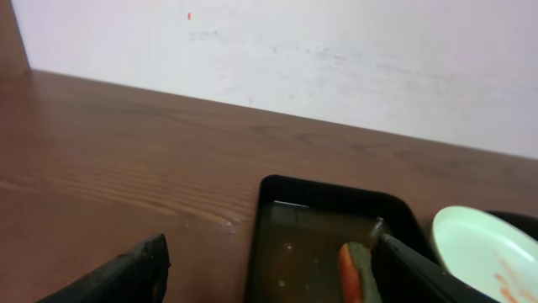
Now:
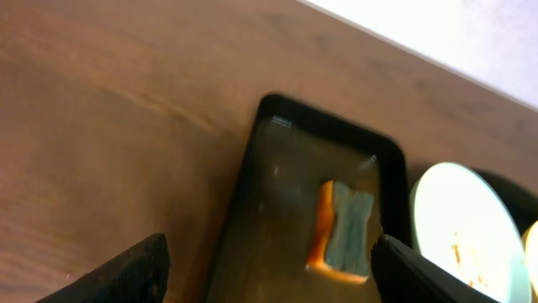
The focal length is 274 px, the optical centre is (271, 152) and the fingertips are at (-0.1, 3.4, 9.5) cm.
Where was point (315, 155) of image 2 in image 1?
[323, 227]
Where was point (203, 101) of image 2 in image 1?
[208, 199]
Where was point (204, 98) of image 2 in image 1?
[209, 196]
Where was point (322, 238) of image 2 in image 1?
[354, 301]
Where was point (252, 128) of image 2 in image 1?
[257, 212]
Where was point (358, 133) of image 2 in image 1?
[357, 197]
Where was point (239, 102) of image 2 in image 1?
[241, 194]
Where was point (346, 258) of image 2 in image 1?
out of view
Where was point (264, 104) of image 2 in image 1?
[264, 187]
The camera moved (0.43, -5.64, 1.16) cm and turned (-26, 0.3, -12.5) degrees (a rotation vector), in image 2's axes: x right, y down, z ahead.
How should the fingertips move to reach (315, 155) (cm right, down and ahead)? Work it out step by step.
In image 1: (323, 227)
Lens distortion: small
Corrected for the turn = (323, 227) rotated by (26, -0.3, 12.5) degrees = (317, 110)
Shift in y = 110 − 155 = -45 px
Pixels from centre = 110 − 152 = -42 px
Depth = (focal length × move down − pixels from centre × move ahead) / shift = (274 × (-5.64) − (-42) × 1.16) / (-45) = (-1545.36 − (-48.72)) / (-45) = -1496.64 / (-45) = 33.3 cm
Right of the camera = (x − centre x) × depth / focal length = (315 − 271) × 33.3 / 274 = 5.3 cm
Down from the camera = (y − centre y) × depth / focal length = (155 − 152) × 33.3 / 274 = 0.4 cm
From the fingertips = (right, down, depth) − fingertips = (5.3, 0.4, 33.3) − (-0.1, 3.4, 9.5) = (5.4, -3.0, 23.8) cm
Between the fingers? no
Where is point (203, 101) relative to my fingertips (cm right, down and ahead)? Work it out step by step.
In image 1: (208, 199)
Lens distortion: small
Corrected for the turn = (208, 199) rotated by (26, -0.3, 12.5) degrees = (209, 57)
Shift in y = 57 − 101 = -44 px
Pixels from centre = 57 − 152 = -95 px
Depth = (focal length × move down − pixels from centre × move ahead) / shift = (274 × (-5.64) − (-95) × 1.16) / (-44) = (-1545.36 − (-110.2)) / (-44) = -1435.16 / (-44) = 32.6 cm
Right of the camera = (x − centre x) × depth / focal length = (203 − 271) × 32.6 / 274 = -8.1 cm
Down from the camera = (y − centre y) × depth / focal length = (101 − 152) × 32.6 / 274 = -6.1 cm
From the fingertips = (right, down, depth) − fingertips = (-8.1, -6.1, 32.6) − (-0.1, 3.4, 9.5) = (-8.0, -9.5, 23.1) cm
Between the fingers? no
